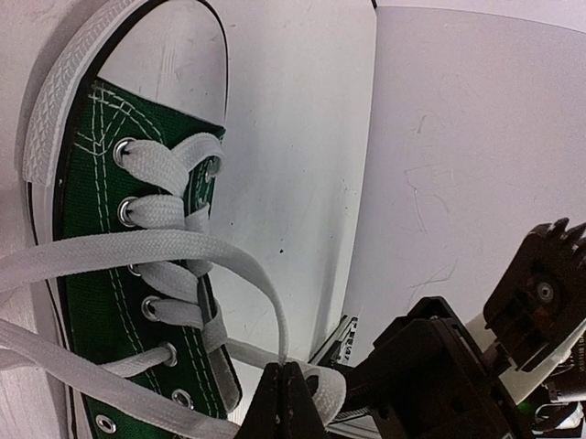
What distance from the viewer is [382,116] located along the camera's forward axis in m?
0.65

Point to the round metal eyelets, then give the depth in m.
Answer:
(124,212), 0.086 m

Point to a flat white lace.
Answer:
(137, 249)

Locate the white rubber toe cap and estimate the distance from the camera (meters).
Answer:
[174,54], 0.092 meters

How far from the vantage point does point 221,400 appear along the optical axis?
0.312 ft

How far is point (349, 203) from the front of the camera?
1.790 feet

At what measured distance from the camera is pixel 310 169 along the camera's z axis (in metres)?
0.35

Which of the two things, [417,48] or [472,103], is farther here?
[417,48]

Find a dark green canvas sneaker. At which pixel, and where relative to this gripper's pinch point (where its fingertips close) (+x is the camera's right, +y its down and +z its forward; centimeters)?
(92,303), offset (-6.1, -2.4, -1.0)

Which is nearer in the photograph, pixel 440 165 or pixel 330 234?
pixel 330 234

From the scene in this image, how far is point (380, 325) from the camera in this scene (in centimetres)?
65.5

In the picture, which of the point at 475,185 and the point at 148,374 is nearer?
the point at 148,374

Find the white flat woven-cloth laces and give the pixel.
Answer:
(166, 239)

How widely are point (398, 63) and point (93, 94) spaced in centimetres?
71.3

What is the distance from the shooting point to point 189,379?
0.09 m

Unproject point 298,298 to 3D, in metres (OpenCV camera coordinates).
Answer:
(0.017, 0.104, 0.374)

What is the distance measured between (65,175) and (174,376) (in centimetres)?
7.6

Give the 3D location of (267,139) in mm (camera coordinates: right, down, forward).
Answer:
(-14, -60, 248)

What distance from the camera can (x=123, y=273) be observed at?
0.292 feet

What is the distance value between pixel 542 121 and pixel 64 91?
77.3cm

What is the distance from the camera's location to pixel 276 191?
277 millimetres

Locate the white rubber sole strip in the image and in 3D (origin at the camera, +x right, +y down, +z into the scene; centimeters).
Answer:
(55, 101), at (-7.1, -3.5, 7.4)

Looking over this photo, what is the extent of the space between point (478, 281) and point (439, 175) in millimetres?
242
